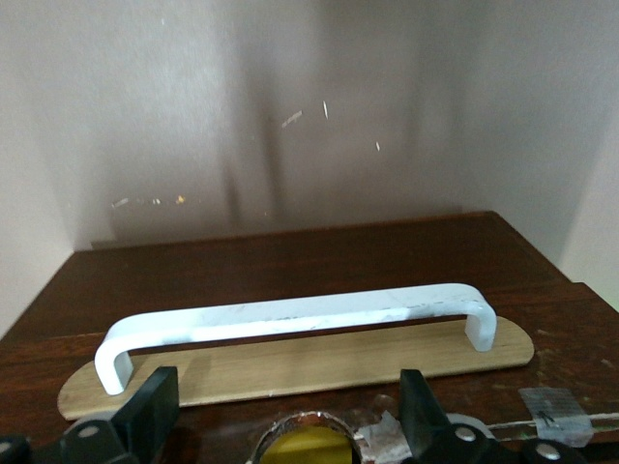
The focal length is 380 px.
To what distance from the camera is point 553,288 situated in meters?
0.221

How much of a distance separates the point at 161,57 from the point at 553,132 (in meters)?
0.284

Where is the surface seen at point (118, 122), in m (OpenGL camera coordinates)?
(-0.130, 0.076, -0.249)

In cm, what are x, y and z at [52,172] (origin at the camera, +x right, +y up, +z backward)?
(-18.3, 4.5, -26.1)

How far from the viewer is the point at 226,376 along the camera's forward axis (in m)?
0.172

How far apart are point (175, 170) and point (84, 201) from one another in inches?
2.87

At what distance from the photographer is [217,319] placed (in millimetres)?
160

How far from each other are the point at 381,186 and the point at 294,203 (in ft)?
0.225

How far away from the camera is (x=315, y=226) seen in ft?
0.990

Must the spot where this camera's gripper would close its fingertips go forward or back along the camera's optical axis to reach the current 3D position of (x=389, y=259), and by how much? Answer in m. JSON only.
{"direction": "forward", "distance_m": 0.090}

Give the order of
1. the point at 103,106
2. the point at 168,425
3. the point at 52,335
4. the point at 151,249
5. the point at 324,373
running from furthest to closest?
the point at 151,249 > the point at 103,106 > the point at 52,335 > the point at 324,373 > the point at 168,425

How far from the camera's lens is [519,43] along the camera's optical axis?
24.7 centimetres

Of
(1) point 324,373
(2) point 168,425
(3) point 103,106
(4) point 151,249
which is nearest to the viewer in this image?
(2) point 168,425

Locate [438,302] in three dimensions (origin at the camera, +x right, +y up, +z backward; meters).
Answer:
(0.055, -0.029, -0.165)

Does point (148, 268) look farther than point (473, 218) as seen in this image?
No

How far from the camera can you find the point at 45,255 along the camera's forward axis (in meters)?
0.294

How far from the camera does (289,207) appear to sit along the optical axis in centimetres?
29.2

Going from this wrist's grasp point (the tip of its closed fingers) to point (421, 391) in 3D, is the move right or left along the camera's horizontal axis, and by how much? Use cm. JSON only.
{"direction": "right", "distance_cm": 4.8}

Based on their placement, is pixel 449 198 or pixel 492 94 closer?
pixel 492 94

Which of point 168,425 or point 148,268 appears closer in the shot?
point 168,425

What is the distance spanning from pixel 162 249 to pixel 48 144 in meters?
0.102

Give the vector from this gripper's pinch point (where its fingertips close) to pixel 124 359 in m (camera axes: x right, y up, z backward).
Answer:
(-0.075, 0.007, -0.004)

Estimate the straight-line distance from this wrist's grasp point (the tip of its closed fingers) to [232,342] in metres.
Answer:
0.041

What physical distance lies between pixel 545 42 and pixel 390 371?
0.786ft

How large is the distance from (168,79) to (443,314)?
0.214 metres

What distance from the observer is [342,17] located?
0.754ft

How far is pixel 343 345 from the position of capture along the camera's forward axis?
0.184m
